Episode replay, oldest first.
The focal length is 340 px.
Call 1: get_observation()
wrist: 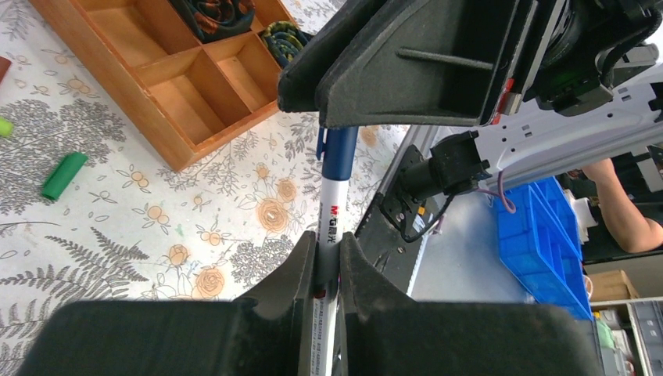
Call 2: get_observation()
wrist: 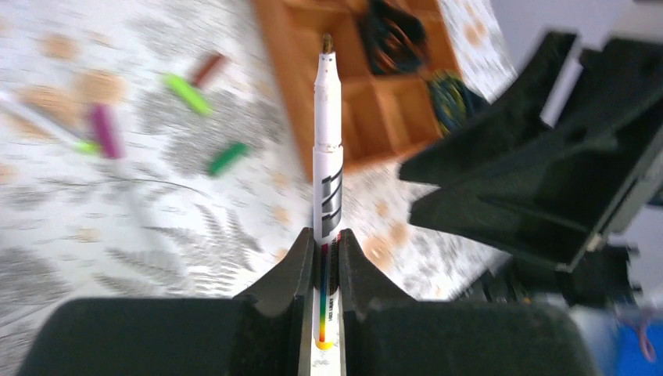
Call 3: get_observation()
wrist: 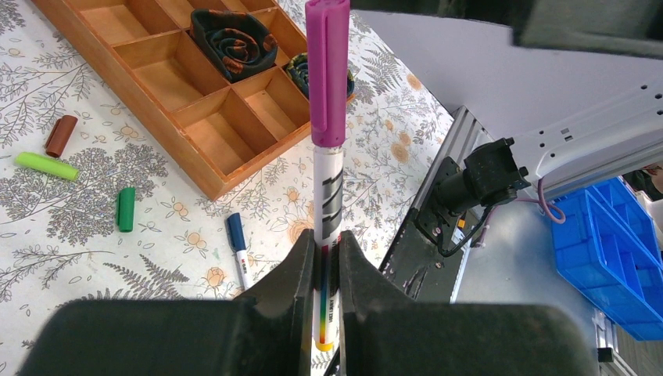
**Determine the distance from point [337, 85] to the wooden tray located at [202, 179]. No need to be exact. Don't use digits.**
Eleven inches.

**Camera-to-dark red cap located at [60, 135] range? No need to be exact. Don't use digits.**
Twelve inches.

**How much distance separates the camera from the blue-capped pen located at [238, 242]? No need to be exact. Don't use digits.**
Fourteen inches.

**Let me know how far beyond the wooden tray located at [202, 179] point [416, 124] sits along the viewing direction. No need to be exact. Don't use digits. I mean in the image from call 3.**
Twelve inches.

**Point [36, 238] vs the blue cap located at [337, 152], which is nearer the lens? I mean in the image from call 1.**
The blue cap located at [337, 152].

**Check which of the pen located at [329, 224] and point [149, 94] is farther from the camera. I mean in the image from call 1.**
Point [149, 94].

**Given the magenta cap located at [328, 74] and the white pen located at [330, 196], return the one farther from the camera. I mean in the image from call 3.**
The white pen.

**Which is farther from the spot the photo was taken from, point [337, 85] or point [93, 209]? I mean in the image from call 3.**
Point [93, 209].

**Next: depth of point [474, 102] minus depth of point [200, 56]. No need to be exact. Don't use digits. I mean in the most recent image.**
Sixteen inches.

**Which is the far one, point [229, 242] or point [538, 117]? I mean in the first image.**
Point [538, 117].

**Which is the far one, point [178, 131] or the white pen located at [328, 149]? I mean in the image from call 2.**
Point [178, 131].

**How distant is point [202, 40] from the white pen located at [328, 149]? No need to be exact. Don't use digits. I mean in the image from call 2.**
Eleven inches.

